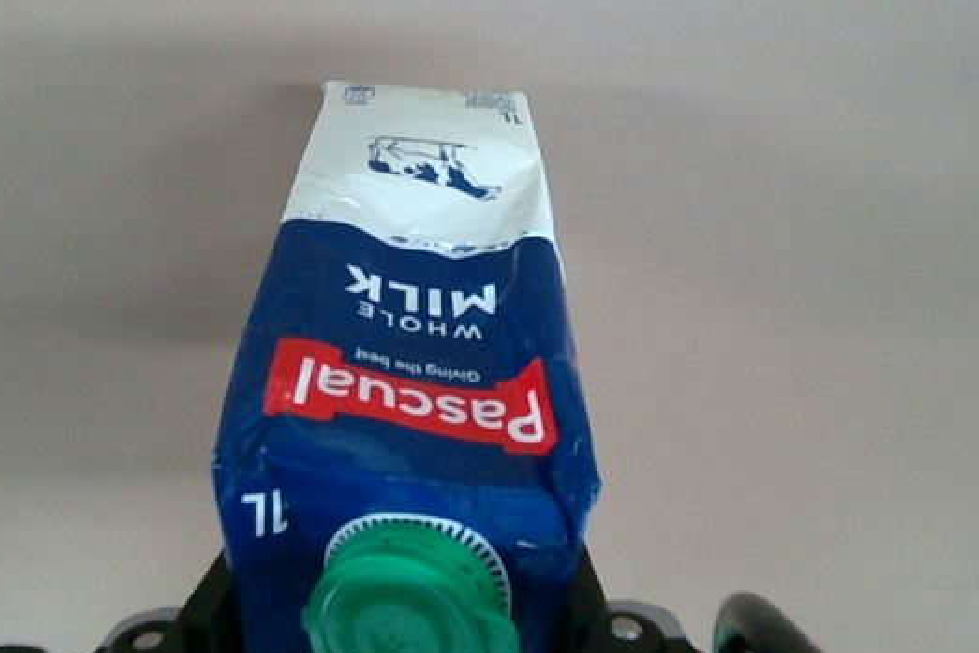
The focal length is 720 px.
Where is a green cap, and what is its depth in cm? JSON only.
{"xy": [408, 627], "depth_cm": 10.5}
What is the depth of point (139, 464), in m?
0.45
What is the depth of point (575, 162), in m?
0.39
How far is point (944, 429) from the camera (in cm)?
46.4
